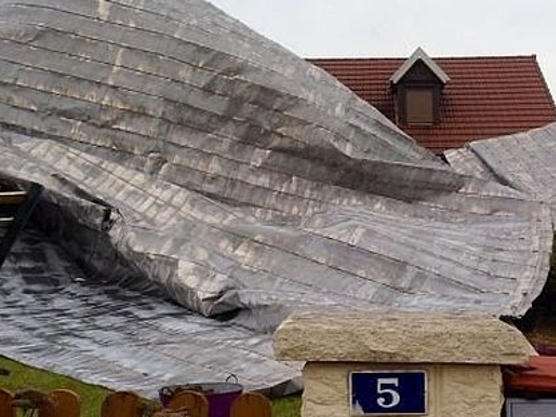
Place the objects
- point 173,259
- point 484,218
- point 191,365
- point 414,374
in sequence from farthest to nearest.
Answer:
point 484,218, point 173,259, point 191,365, point 414,374

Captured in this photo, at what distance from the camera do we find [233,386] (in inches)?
189

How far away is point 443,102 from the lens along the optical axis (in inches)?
713

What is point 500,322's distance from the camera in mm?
2781

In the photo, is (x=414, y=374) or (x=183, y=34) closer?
(x=414, y=374)

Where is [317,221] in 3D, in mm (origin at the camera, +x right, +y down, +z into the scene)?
(451, 145, 10052)

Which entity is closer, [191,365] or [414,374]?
[414,374]

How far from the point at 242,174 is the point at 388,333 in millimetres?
8040

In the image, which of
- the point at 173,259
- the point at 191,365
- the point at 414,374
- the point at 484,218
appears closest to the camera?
the point at 414,374

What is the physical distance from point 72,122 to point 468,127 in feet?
29.7

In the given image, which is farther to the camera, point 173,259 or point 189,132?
point 189,132

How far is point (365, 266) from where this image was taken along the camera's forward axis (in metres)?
8.72

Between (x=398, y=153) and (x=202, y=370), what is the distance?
567cm

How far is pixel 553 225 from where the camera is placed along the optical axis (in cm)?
1017

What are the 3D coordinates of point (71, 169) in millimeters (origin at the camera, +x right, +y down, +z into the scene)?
(-2348, -449, 10144)

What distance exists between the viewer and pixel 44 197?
975cm

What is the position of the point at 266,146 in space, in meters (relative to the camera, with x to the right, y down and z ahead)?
(-0.14, -0.75, 10.70)

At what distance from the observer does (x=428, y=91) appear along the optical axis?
1776 cm

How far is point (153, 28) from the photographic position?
457 inches

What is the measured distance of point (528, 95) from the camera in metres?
18.1

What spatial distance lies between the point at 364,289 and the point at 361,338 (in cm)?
593

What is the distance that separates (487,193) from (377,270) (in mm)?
2668

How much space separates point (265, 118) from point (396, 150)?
1822 mm
